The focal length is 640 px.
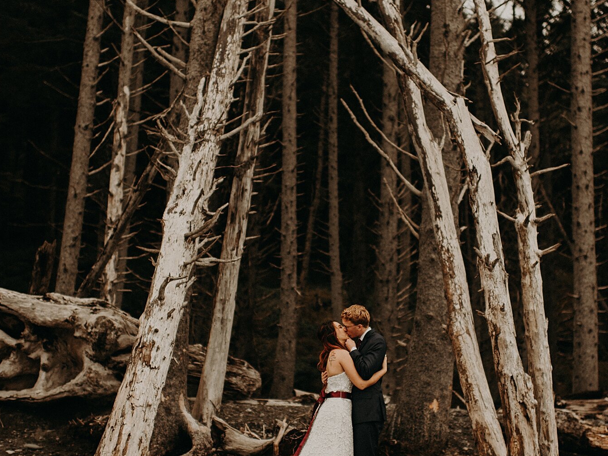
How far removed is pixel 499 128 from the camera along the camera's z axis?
6.14 meters

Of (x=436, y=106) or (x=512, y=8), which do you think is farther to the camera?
(x=512, y=8)

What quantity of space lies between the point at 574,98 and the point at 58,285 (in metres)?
9.87

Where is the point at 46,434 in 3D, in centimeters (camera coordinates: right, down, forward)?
(-313, 252, 791)

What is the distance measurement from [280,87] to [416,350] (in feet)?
38.7

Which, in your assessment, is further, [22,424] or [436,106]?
[22,424]

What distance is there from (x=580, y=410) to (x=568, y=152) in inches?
575

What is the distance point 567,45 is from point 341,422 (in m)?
16.8

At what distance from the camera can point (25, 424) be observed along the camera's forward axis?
26.4 ft

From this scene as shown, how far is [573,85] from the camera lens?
1147 cm

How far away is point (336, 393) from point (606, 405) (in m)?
6.02

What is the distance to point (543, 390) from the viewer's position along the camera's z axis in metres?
5.79

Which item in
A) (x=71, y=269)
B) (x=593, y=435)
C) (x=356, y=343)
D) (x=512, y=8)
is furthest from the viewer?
(x=512, y=8)

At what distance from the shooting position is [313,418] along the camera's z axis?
5.49 meters

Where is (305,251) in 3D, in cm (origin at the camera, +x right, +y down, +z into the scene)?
(5, 57, 1561)

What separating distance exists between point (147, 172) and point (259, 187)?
30.4ft

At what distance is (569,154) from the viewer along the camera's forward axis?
21.8 m

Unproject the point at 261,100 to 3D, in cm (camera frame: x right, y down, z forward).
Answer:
(-57, -173, 887)

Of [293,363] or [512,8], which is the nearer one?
[293,363]

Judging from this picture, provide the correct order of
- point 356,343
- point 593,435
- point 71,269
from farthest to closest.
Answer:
1. point 71,269
2. point 593,435
3. point 356,343

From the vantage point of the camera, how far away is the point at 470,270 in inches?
667

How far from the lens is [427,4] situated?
1913 cm

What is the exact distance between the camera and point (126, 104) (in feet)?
39.8
